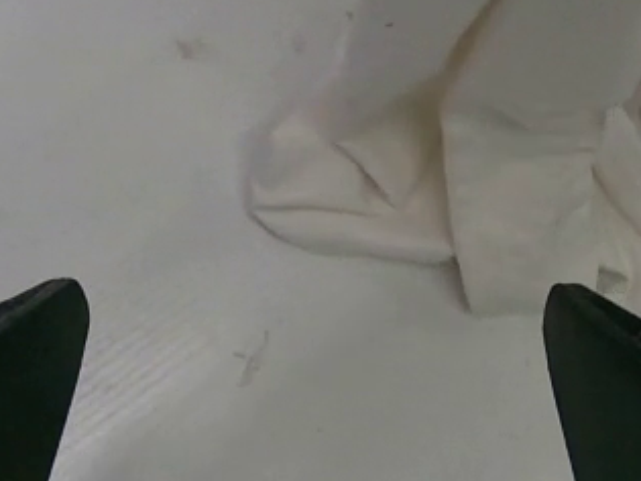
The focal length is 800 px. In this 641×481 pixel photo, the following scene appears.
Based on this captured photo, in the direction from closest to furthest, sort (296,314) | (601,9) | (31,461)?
(31,461) < (601,9) < (296,314)

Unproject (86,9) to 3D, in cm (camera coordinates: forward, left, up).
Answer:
(42.0, 12.4, 12.3)

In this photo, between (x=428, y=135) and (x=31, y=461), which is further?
(x=428, y=135)

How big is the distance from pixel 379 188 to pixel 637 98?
179mm

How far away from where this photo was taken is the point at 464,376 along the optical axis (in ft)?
1.361

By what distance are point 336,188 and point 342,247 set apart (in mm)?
32

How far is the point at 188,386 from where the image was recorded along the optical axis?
0.384 m

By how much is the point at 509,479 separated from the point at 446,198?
5.82 inches

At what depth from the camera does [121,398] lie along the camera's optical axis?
0.377 m

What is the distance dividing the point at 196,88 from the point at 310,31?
0.074m

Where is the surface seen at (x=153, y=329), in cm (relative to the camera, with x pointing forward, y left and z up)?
(38.8, 8.0, -4.2)

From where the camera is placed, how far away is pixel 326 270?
0.413m

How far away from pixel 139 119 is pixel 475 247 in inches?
7.26

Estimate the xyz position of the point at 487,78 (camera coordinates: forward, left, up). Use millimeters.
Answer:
(286, -61, 59)

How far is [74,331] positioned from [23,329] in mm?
26

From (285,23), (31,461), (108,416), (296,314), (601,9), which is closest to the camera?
(31,461)

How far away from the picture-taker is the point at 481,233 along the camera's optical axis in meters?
0.398

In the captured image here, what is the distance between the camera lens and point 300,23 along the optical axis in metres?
0.445

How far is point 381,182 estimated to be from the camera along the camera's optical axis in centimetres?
42.0

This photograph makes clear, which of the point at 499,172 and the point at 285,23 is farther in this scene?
the point at 285,23

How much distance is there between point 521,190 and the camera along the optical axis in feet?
1.261

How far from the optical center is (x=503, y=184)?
0.381m
